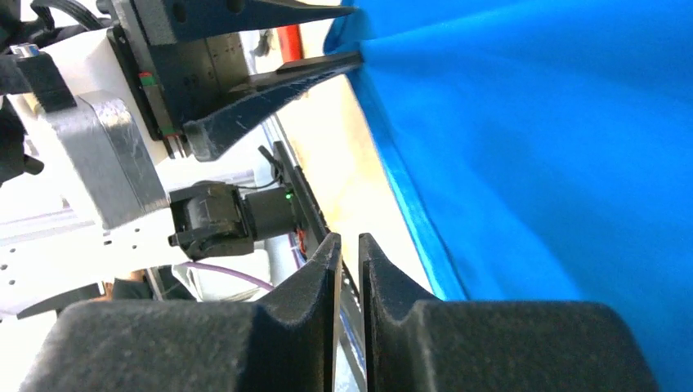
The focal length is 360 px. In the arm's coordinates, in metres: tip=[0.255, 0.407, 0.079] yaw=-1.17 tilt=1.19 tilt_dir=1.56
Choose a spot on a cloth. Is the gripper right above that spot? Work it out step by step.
Cloth: at (525, 94)
Going straight down, the gripper lands at: (464, 208)
Gap right in the picture ≈ 0.020 m
Gap up in the picture ≈ 0.058 m
Picture right, in the arm's axes = (cos(yaw), sin(yaw)) = (cos(-1.17), sin(-1.17)) = (0.390, -0.921)
Picture up, in the arm's axes = (-sin(yaw), cos(yaw)) = (0.921, 0.390)
Move = gap right × picture right + gap up × picture up = 0.020 × (0.390, -0.921) + 0.058 × (0.921, 0.390) = (0.061, 0.004) m
Target = tip + move = (0.255, 0.407) + (0.061, 0.004) = (0.316, 0.411) m
Distance to move = √(0.061² + 0.004²) = 0.061 m
Lined up (within 0.02 m)? 0.061 ≥ 0.02, so no
